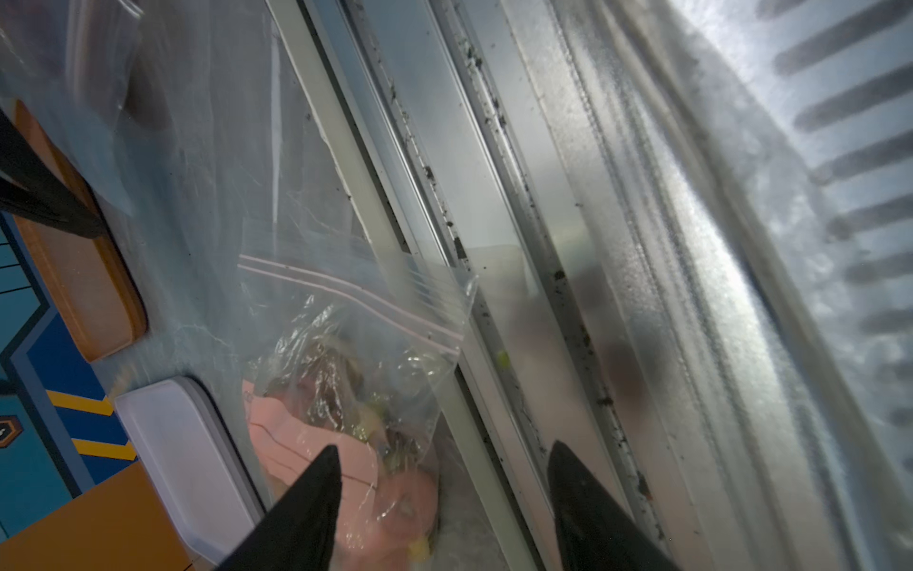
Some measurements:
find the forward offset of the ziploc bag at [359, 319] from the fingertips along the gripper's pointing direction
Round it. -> The ziploc bag at [359, 319] is 7 cm ahead.
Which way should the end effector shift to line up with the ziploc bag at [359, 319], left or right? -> Confirmed: left.
